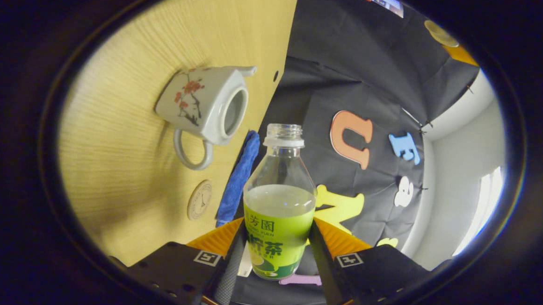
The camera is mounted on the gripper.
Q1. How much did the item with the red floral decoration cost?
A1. The photo doesn't show its price, so I can't tell.

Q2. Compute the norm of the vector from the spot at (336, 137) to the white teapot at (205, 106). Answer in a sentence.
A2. That's roughly 74.5 centimeters.

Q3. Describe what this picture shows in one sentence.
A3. A wide-angle view from a gripper shows items on a light wooden surface next to a dark backdrop decorated with colourful cut-out shapes.

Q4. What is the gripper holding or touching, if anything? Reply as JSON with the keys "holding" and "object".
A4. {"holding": true, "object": "clear plastic bottle with a green label"}

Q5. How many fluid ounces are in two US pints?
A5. Two US pints contain 32 US fluid ounces.

